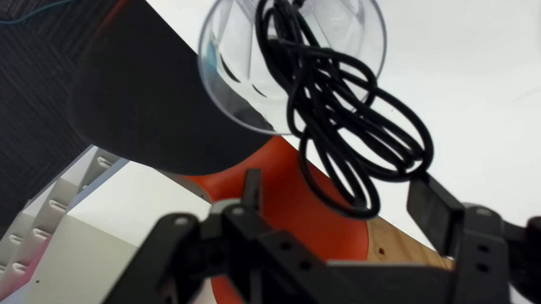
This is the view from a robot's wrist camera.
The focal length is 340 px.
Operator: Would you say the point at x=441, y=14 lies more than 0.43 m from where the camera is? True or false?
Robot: false
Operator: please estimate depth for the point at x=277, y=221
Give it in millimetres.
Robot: about 735 mm
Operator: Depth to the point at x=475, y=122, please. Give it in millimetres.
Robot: about 399 mm
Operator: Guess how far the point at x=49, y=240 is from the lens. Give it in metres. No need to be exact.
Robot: about 0.92 m
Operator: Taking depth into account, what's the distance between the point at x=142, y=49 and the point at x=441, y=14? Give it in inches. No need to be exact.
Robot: about 20 in
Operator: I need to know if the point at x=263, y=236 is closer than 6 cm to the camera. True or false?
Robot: false
